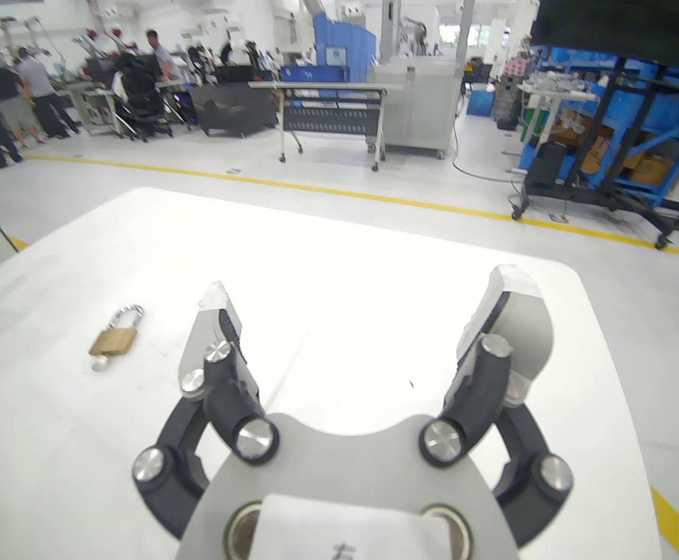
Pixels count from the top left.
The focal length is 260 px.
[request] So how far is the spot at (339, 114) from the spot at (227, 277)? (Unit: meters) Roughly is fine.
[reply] 2.60
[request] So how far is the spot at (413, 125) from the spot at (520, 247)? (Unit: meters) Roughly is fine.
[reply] 1.98
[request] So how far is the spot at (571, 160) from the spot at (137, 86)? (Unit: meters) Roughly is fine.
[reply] 5.57
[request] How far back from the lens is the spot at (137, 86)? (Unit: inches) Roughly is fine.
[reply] 138
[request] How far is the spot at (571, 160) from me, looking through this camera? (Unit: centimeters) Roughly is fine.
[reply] 199
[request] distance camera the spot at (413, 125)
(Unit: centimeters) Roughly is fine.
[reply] 285
